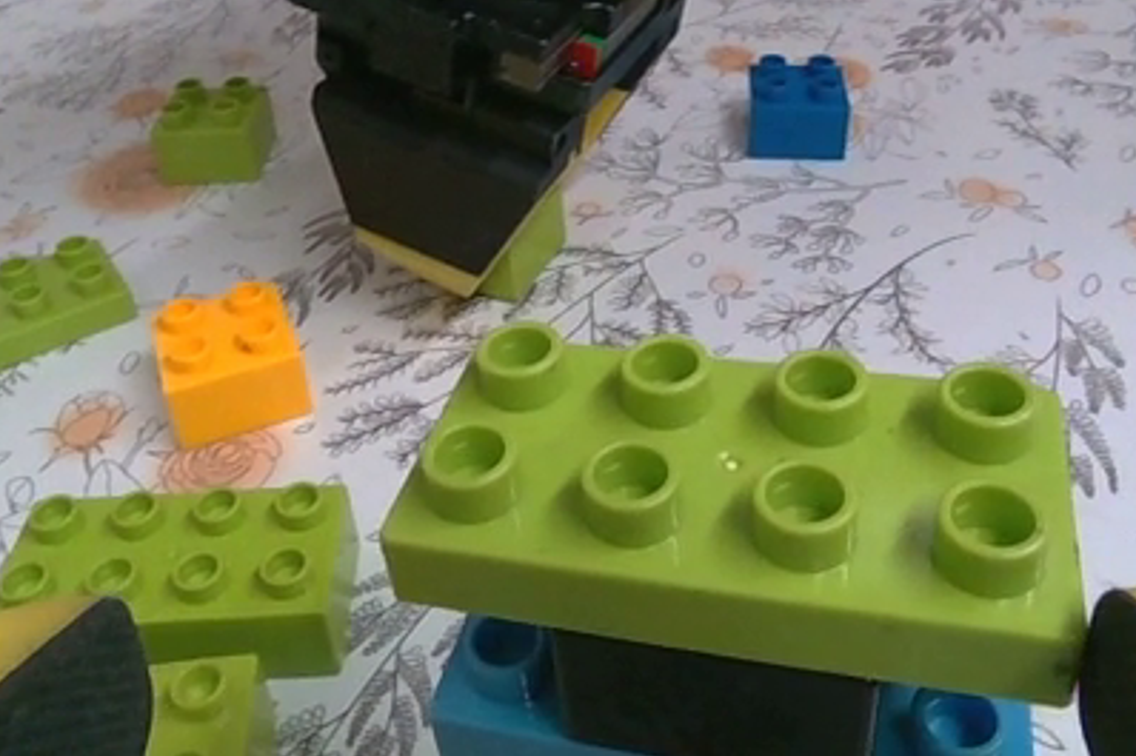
Query: Suppose the orange brick at [229, 360] gets towed away from the blue brick at [800, 106]. Which side of the orange brick at [229, 360] is at the back, left or right?
Result: Right
Query: If the hand sits mid-frame, which side of it, left or right, has more room to spare because of the orange brick at [229, 360]?
Result: Right
Query: Pushing it toward the image centre, which direction does the blue brick at [800, 106] go: left or right?
Result: Left
